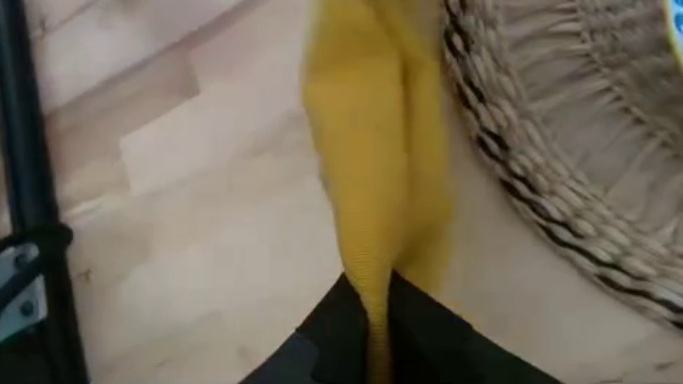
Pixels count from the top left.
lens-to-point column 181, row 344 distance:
10.0 inches
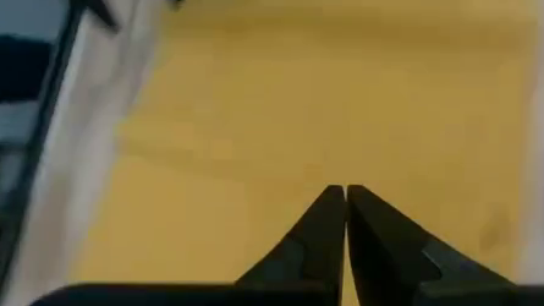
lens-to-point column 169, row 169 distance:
9.6 inches
